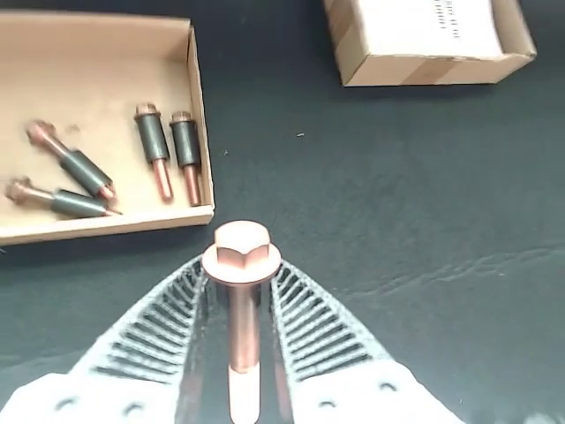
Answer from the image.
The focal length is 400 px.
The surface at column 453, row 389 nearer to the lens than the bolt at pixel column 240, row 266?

No

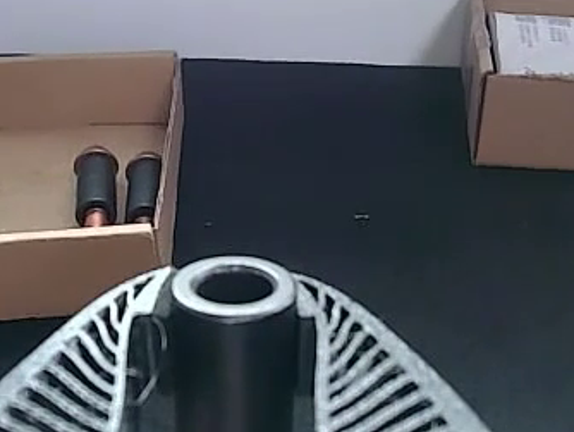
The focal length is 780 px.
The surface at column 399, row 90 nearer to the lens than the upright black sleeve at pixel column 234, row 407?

No

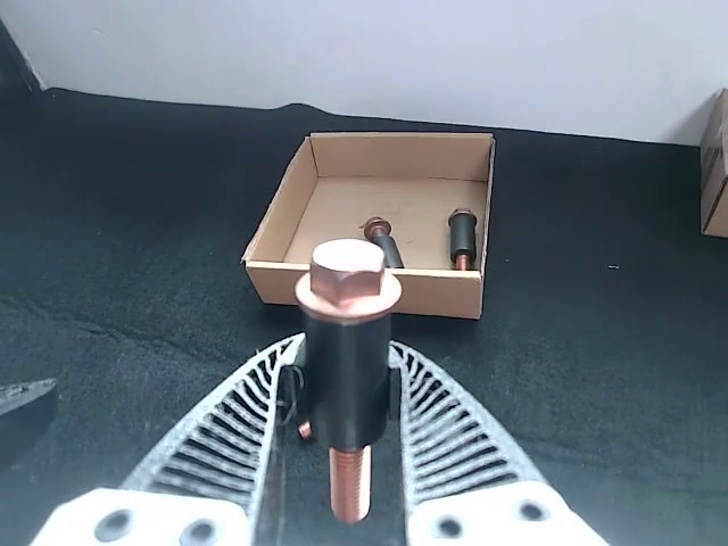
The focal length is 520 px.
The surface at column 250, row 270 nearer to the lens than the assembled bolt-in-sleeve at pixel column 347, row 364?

No

